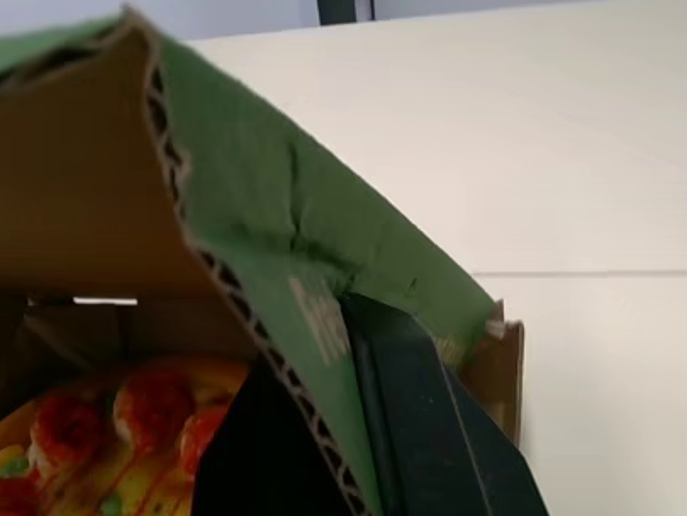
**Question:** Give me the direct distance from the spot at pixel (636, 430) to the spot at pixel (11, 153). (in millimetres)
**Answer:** About 241 mm

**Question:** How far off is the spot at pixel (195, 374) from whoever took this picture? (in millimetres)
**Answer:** About 265 mm

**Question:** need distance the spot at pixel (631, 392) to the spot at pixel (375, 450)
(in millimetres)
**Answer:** About 229 mm

